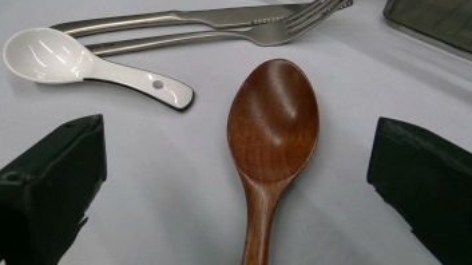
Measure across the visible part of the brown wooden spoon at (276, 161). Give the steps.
Physical span ≈ 3.1 cm
Edges: (234, 161), (308, 161)
Apparent span = 308 - 234 = 74 px
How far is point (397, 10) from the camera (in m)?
0.173
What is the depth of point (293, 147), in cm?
12.7
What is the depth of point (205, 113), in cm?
15.8
